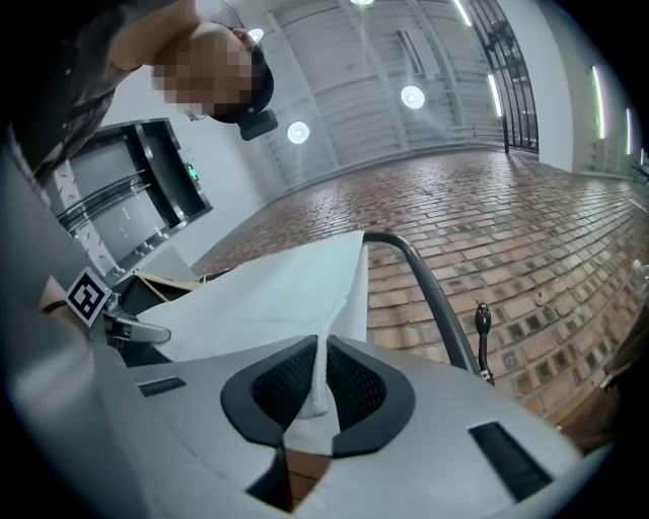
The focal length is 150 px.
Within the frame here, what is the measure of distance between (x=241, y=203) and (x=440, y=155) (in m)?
4.189

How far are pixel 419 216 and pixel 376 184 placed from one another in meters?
1.015

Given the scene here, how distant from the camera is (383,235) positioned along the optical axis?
324 mm

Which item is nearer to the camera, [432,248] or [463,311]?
[463,311]

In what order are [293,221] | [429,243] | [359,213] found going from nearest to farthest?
[429,243], [359,213], [293,221]

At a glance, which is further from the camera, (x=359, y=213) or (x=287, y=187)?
(x=287, y=187)

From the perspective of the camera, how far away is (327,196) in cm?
187.0

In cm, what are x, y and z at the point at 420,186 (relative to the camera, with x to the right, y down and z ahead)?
(81.7, -62.1, 111.6)

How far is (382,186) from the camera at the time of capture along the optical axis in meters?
1.451

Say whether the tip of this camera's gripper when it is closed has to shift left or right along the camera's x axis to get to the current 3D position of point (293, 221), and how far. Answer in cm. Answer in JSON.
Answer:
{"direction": "left", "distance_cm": 30.1}

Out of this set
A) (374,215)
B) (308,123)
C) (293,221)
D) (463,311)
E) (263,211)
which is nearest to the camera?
(463,311)

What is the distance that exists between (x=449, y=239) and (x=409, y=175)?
1.377 meters

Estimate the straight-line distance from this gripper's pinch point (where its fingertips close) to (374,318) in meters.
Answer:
0.347

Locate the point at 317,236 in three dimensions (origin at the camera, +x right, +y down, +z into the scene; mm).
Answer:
(-45, -138, 961)

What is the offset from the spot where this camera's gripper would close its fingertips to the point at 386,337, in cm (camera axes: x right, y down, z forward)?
(16.3, 14.5, 23.9)

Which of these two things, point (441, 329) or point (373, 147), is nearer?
point (441, 329)

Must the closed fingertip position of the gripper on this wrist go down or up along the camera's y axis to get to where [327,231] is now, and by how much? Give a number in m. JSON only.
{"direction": "up", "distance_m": 0.226}

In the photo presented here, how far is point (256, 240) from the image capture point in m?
1.407

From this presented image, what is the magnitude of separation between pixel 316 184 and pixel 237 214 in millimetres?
1826

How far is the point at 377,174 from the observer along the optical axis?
6.635ft

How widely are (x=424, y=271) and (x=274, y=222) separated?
5.776ft

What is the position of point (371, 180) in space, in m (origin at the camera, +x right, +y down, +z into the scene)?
(0.604, -1.004, 1.813)

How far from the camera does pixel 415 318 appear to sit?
35.3cm

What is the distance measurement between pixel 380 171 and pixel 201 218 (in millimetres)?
3006

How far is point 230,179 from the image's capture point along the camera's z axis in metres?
2.725

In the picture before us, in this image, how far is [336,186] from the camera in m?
2.275

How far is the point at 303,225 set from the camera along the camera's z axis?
4.086 ft
